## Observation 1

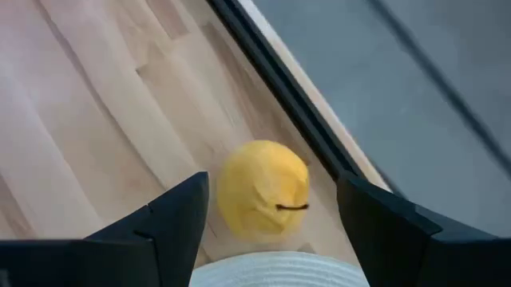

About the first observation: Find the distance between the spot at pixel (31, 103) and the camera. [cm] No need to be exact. 22
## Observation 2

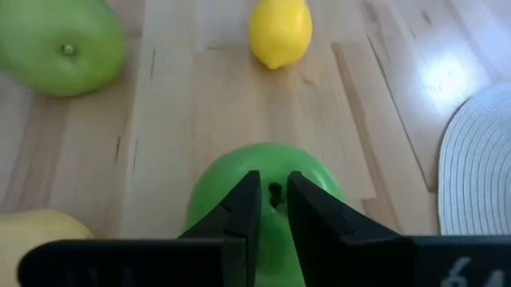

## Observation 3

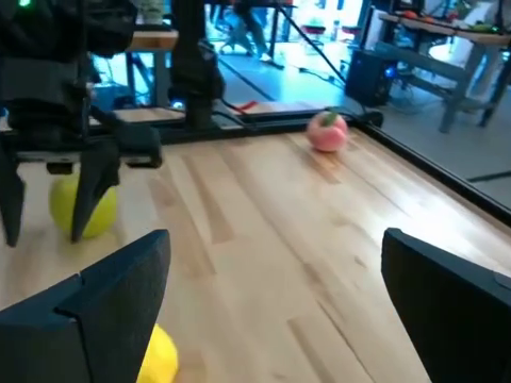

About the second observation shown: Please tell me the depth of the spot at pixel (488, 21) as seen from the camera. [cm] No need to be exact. 31
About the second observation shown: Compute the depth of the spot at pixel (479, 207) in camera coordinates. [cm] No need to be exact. 20
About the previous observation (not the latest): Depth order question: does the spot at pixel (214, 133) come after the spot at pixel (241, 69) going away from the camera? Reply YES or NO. NO
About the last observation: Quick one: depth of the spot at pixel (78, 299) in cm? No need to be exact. 6
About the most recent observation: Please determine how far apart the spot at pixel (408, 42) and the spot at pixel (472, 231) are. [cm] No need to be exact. 449
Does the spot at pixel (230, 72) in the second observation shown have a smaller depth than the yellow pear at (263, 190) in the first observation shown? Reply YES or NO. NO
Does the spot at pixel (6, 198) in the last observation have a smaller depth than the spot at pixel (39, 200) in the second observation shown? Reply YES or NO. NO
